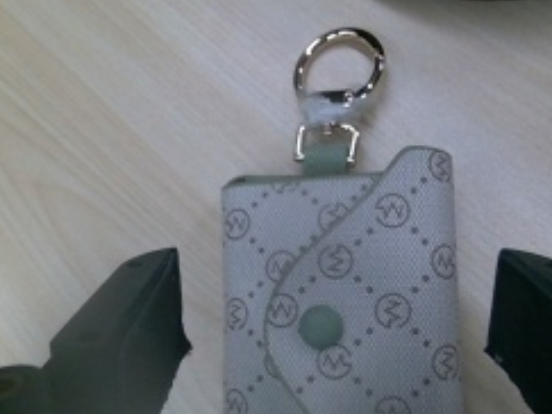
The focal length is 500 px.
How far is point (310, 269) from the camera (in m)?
0.123
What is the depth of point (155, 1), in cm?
17.2
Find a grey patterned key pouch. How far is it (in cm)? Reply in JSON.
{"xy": [344, 406], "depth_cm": 11.7}
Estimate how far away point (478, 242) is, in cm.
14.0
